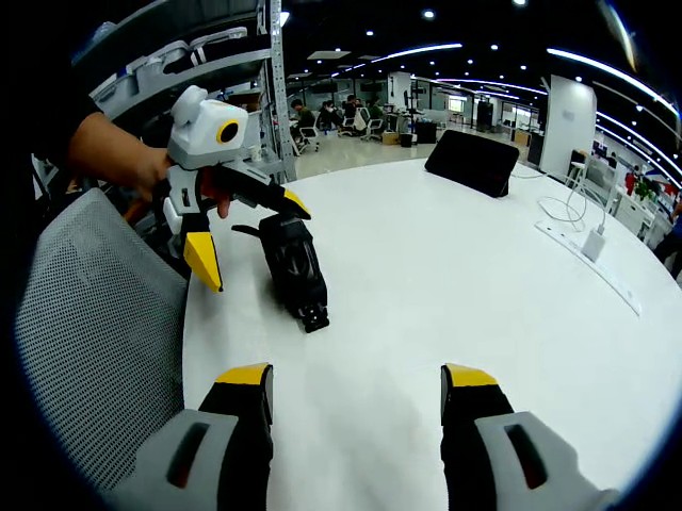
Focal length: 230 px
> Work out how far the surface at <447, 319> is from the camera's viewpoint. In inches, please. Return JSON.
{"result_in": 7.9}
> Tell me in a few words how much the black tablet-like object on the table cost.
Can't tell from the photo.
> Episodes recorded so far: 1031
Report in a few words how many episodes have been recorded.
1031 episodes
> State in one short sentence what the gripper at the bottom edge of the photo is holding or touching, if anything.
The gripper's open jaws aren't holding anything.
> Which one is farther, camera-wise: the surface at <432, 109> or the tape measure at pixel <290, 262>? Return JSON.
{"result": "surface at <432, 109>"}
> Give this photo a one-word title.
Workspace
> In the actual world, the tape measure at pixel <290, 262> is how far from the surface at <447, 319>? In inches, please. Return JSON.
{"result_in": 6.2}
